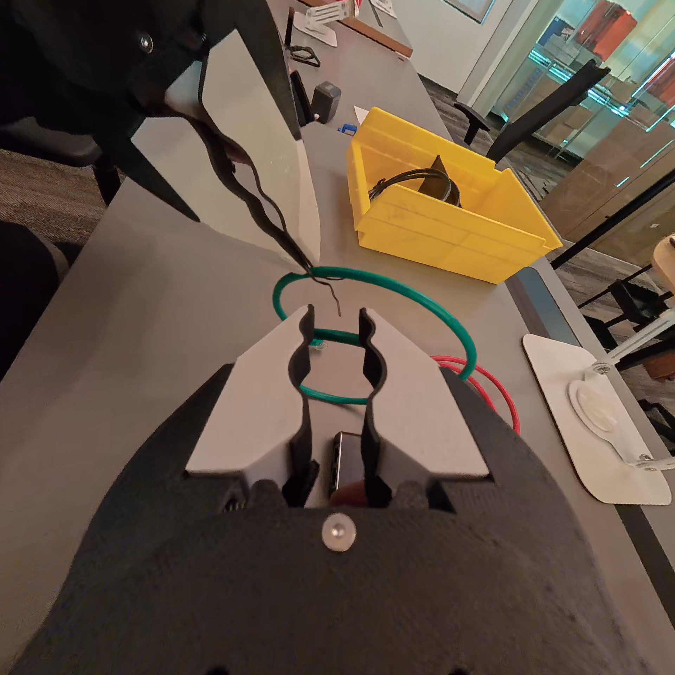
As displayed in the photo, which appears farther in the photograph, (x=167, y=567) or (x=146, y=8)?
(x=146, y=8)

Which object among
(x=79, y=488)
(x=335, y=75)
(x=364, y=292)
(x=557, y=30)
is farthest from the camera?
(x=557, y=30)

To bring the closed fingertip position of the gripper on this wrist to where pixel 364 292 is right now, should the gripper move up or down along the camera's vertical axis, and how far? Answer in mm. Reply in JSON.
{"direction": "up", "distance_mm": 43}

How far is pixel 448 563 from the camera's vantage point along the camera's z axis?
0.05 metres

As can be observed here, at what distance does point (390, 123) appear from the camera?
44.5cm

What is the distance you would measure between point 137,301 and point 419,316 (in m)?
0.31

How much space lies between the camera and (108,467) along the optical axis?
0.19m

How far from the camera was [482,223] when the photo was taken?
36.8 cm

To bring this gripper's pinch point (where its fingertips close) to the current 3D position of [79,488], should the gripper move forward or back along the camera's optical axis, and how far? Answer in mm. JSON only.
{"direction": "forward", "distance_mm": 23}

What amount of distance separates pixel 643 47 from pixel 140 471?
648.1cm

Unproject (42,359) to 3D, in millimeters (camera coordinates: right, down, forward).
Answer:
(-211, 15, 203)

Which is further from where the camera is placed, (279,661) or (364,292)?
(364,292)

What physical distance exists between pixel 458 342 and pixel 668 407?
255.7 cm

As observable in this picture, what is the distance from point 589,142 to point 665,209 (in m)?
2.55

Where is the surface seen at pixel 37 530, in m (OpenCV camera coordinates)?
(-0.170, 0.109, 0.160)

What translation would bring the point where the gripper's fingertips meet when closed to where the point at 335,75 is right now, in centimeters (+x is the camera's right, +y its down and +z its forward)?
(-0.8, -81.9, 74.9)

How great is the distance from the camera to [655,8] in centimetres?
339.4

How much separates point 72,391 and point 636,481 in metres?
0.59

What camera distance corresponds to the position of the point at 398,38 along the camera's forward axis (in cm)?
140.4

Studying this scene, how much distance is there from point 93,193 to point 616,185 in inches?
144.51

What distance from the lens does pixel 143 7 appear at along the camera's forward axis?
0.10 meters

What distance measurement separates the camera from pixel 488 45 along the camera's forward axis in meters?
3.83

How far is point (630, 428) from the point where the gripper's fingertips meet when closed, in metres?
0.51

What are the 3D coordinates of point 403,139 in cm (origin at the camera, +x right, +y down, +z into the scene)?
(10.8, -32.4, 46.3)

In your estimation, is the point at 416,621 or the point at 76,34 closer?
the point at 416,621

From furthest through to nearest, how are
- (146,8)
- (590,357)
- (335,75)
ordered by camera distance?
1. (335,75)
2. (590,357)
3. (146,8)

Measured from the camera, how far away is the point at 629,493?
1.102ft
